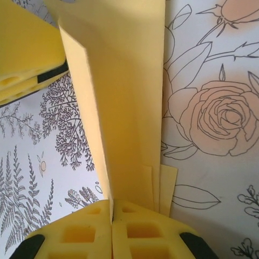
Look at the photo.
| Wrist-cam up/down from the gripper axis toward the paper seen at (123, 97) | up |
